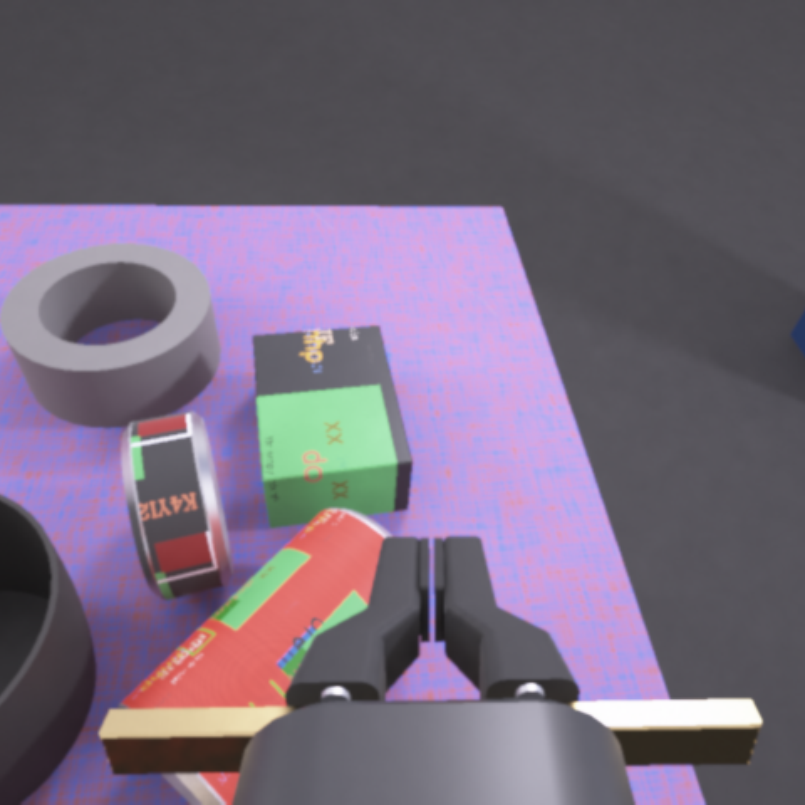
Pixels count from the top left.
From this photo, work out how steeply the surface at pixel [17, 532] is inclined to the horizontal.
88°
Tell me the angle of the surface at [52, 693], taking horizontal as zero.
88°
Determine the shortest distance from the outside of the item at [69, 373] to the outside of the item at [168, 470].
2.0 inches
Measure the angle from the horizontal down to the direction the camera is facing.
48°
